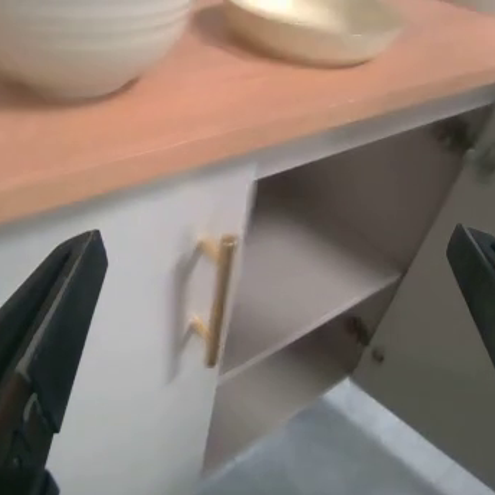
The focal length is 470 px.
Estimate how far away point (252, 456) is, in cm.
89.6
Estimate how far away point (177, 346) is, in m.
0.377
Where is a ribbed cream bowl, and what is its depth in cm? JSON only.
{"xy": [68, 41], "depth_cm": 19.4}
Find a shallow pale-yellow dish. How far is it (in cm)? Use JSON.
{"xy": [317, 29], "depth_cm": 30.5}
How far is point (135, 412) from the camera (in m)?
0.413
